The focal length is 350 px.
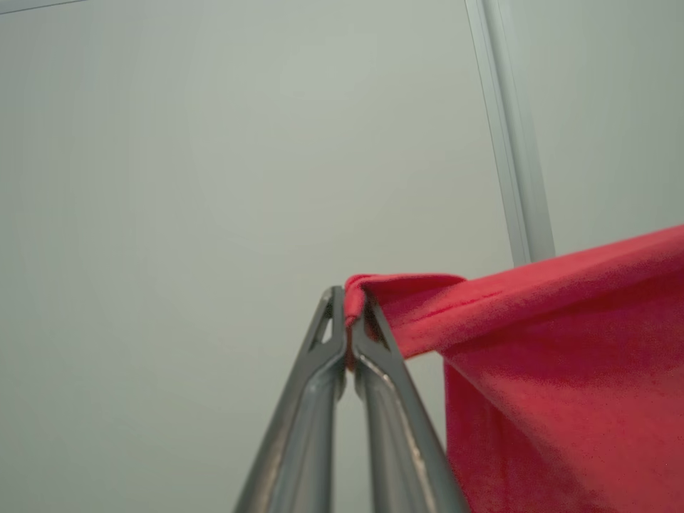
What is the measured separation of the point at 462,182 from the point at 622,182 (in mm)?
222

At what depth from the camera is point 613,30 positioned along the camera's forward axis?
0.466m

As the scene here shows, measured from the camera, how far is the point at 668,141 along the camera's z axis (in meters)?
0.470

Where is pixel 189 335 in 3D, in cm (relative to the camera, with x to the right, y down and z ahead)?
(-20.0, 10.3, 46.7)

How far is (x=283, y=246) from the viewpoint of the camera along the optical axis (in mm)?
479

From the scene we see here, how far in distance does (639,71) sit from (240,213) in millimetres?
604

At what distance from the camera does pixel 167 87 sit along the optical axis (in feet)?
1.533

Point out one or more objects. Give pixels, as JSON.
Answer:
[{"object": "red hem", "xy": [411, 288]}]

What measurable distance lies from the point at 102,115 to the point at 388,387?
551 mm

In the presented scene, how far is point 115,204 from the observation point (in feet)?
1.510

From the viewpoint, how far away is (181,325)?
0.466m

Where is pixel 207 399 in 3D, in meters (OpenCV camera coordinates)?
(-0.177, 0.188, 0.468)

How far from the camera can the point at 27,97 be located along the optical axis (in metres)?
0.450

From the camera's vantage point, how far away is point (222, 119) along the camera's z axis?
1.559 ft

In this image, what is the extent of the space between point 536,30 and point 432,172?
24.6cm
